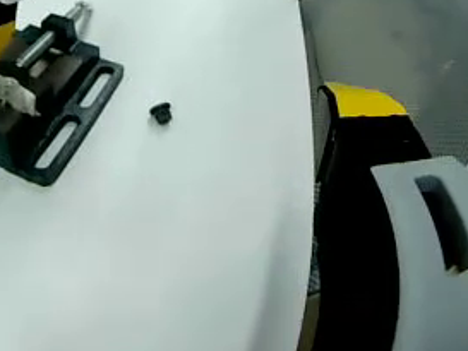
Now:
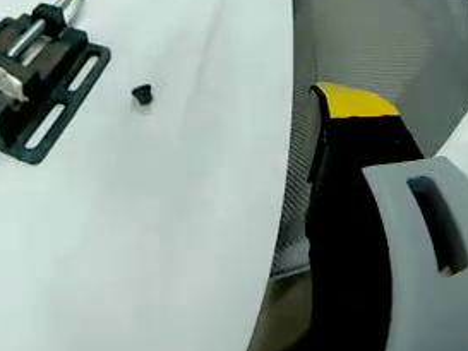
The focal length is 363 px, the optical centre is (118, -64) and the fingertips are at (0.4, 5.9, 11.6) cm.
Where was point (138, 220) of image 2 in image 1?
[153, 245]
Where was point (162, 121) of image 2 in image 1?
[181, 142]
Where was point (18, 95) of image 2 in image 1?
[28, 109]
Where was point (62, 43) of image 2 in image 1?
[74, 57]
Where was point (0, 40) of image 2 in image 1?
[8, 50]
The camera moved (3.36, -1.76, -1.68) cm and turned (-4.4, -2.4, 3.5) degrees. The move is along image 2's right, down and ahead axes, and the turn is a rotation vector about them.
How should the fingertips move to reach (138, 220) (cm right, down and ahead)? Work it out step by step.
Same point in image 1: (153, 245)
Lens distortion: too large to triangulate
Estimated depth: about 19.3 cm
Right of the camera: about 1.3 cm
Down from the camera: about 19.6 cm
From the fingertips = (right, down, depth) - fingertips = (1.3, 19.6, 19.3) - (0.4, 5.9, 11.6) = (0.9, 13.7, 7.7) cm
Is that point where the fingertips would close? no
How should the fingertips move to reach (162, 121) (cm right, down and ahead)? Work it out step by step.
Same point in image 1: (181, 142)
Lens distortion: too large to triangulate
Estimated depth: about 27.8 cm
Right of the camera: about 3.7 cm
Down from the camera: about 15.8 cm
From the fingertips = (right, down, depth) - fingertips = (3.7, 15.8, 27.8) - (0.4, 5.9, 11.6) = (3.3, 9.9, 16.2) cm
Is that point where the fingertips would close? no
